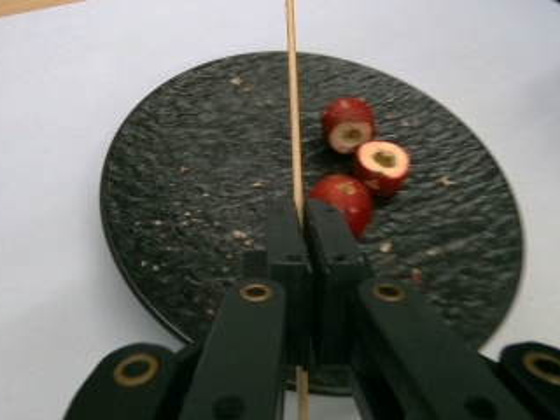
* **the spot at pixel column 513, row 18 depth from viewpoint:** 0.380m
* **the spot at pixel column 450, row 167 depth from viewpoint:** 0.221m
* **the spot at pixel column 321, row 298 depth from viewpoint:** 0.079m
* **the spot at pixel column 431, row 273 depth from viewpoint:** 0.181m
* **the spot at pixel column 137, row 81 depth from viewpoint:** 0.251m
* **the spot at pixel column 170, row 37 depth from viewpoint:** 0.284m
